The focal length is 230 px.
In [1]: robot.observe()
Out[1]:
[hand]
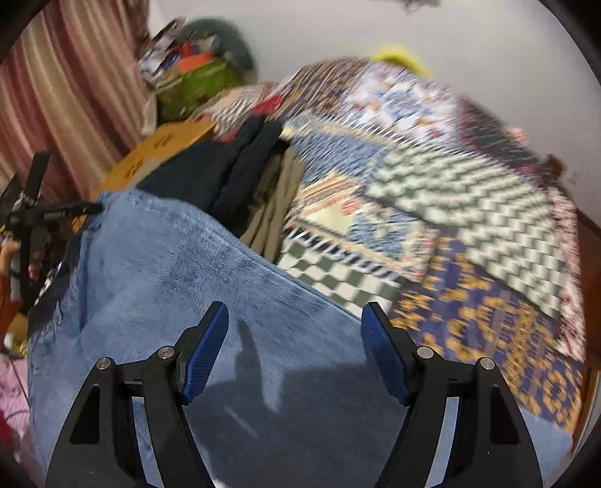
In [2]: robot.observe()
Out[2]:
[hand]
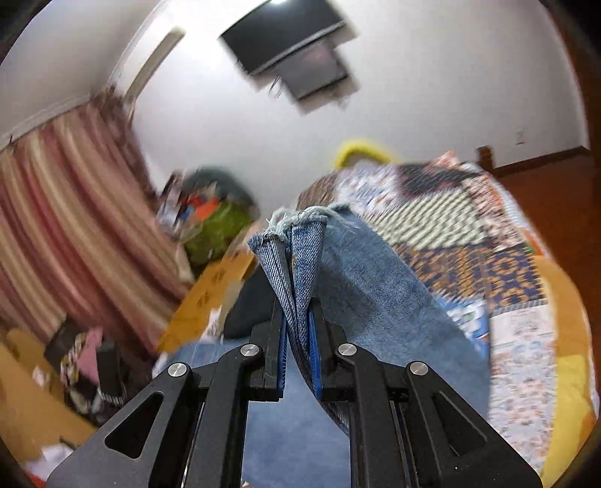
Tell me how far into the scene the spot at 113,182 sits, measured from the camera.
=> Looks like 1.490 m.
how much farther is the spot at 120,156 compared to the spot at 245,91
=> By about 0.244 m.
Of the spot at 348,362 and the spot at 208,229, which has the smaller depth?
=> The spot at 348,362 sits closer.
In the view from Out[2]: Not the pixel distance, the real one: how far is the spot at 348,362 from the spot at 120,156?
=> About 2.398 m, straight-line.
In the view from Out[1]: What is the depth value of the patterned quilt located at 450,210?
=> Roughly 0.186 m.
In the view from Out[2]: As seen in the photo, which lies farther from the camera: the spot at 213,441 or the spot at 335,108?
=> The spot at 335,108 is the farther one.
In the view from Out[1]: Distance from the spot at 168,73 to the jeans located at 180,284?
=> Roughly 1.592 m.
